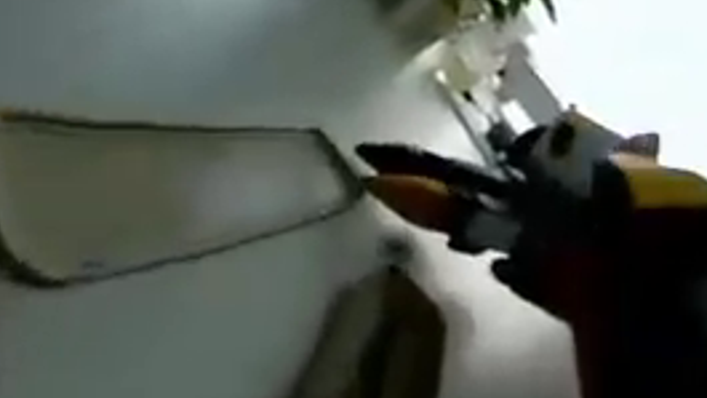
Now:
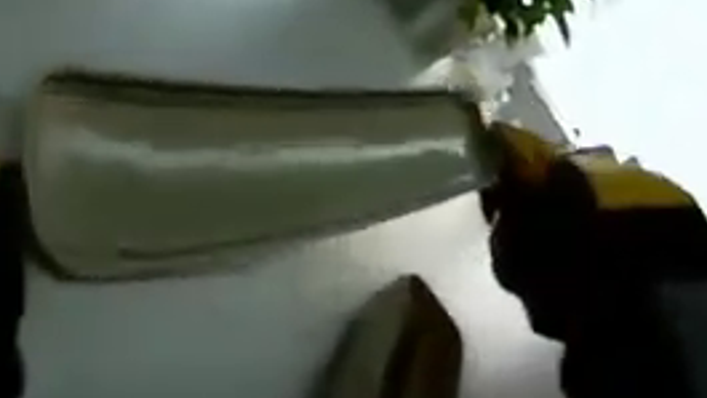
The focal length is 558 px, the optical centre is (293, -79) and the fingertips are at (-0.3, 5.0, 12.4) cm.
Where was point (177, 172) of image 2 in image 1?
[147, 180]
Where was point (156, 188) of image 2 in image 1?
[126, 196]
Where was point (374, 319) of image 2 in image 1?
[352, 308]
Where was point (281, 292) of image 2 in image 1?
[256, 281]
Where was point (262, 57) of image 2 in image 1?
[239, 64]
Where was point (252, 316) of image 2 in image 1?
[224, 308]
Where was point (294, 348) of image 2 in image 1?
[270, 338]
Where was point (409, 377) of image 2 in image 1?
[389, 366]
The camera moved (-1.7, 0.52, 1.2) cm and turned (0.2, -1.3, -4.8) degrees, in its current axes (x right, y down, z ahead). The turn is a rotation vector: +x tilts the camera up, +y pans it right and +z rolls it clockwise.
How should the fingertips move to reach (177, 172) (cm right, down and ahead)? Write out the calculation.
Match in image 1: (147, 180)
Lens distortion: too large to triangulate
Depth by eye ≈ 14.9 cm
Right of the camera ≈ -3.4 cm
Down from the camera ≈ 7.3 cm
Offset = (right, down, depth) − fingertips = (-3.4, 7.3, 14.9) − (-0.3, 5.0, 12.4) = (-3.1, 2.3, 2.5) cm
Between the fingers? no
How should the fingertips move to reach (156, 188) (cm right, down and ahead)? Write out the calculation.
Match in image 1: (126, 196)
Lens distortion: too large to triangulate
Depth by eye ≈ 13.7 cm
Right of the camera ≈ -3.8 cm
Down from the camera ≈ 7.3 cm
Offset = (right, down, depth) − fingertips = (-3.8, 7.3, 13.7) − (-0.3, 5.0, 12.4) = (-3.5, 2.3, 1.3) cm
Between the fingers? no
